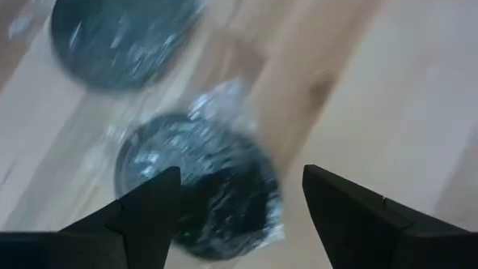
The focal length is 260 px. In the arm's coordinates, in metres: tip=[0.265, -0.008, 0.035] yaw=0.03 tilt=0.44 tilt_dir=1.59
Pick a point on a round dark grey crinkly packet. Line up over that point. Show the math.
Round dark grey crinkly packet: pixel (230, 196)
Where the gripper would land: (237, 164)
Error right in the image ≈ -0.005 m
Error up in the image ≈ -0.019 m
Image right, in the arm's axes = (cos(yaw), sin(yaw)) = (cos(0.03), sin(0.03)) = (1.000, 0.030)
Image up, in the arm's axes = (-sin(yaw), cos(yaw)) = (-0.030, 1.000)
Move = error right · image right + error up · image up = -0.005 · (1.000, 0.030) + (-0.019) · (-0.030, 1.000) = (-0.004, -0.019) m
New position = tip + move = (0.265, -0.008) + (-0.004, -0.019) = (0.261, -0.027) m
Distance to move = √((-0.004)² + (-0.019)²) = 0.019 m
Lined up before moving (within 0.02 m)? 0.019 < 0.02, so yes
